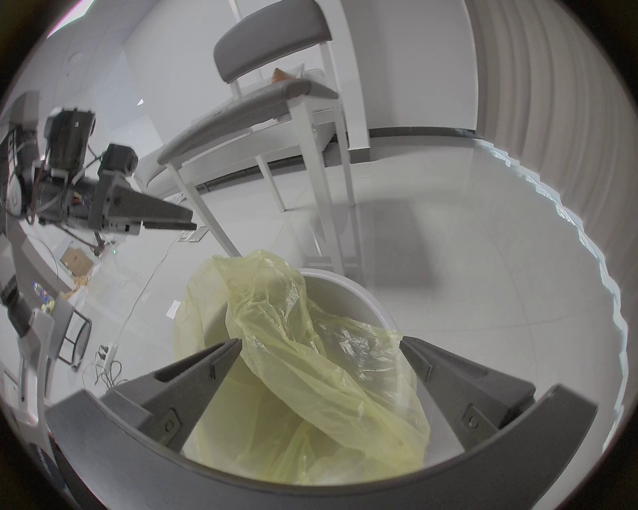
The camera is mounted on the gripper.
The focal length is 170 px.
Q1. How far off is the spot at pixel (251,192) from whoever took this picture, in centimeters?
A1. 111.6

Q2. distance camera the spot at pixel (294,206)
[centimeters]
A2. 82.1

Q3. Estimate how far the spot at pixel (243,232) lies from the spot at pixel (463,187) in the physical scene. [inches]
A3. 42.4

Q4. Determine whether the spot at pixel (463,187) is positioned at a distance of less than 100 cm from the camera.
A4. Yes

